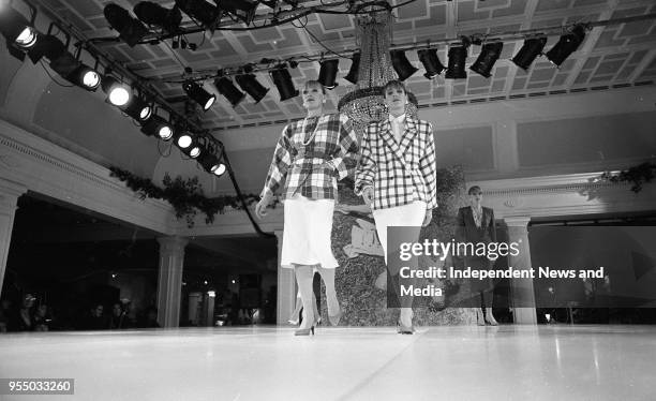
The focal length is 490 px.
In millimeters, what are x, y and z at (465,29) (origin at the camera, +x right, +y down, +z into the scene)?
(2292, -2845, 8078)

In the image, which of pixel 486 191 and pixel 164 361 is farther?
pixel 486 191

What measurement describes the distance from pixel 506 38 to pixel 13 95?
775 cm

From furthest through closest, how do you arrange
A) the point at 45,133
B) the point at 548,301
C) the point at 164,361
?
1. the point at 45,133
2. the point at 548,301
3. the point at 164,361

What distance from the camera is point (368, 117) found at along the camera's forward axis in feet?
16.5

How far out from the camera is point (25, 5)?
710 cm

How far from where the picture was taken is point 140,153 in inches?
422

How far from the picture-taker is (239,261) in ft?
56.5

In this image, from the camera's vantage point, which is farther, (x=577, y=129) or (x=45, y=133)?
(x=577, y=129)

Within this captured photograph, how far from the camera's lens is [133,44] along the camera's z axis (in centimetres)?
595

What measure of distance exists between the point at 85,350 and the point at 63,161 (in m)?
7.81

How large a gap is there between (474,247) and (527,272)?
84 cm

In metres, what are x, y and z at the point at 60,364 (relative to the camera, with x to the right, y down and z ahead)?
(-0.63, 0.38, 1.14)

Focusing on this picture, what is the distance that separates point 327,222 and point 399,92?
3.23ft

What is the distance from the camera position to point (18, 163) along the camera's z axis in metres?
7.56

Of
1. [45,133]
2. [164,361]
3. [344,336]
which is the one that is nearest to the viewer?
[164,361]

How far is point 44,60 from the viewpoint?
7668mm

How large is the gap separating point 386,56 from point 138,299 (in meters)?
14.9

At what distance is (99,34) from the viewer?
26.7ft

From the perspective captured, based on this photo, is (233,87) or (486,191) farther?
(486,191)

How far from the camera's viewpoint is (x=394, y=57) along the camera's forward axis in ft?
24.9

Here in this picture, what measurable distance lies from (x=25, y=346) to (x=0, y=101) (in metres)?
6.87

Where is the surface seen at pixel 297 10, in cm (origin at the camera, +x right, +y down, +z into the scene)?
(-40, -248, 634)
